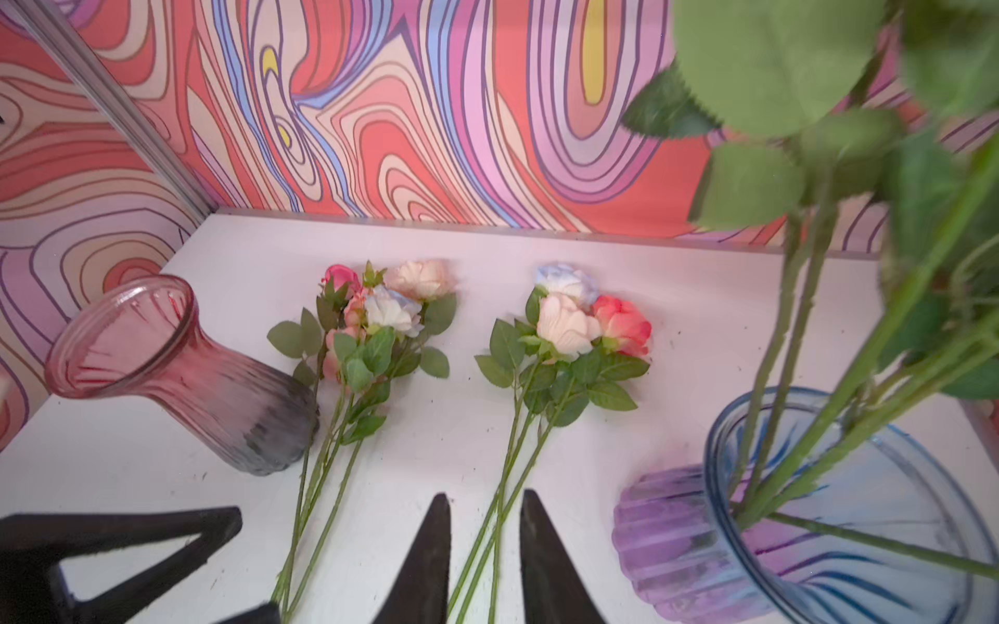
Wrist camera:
The flowers has a width of 0.05 m.
The actual length of the flowers is close to 0.07 m.
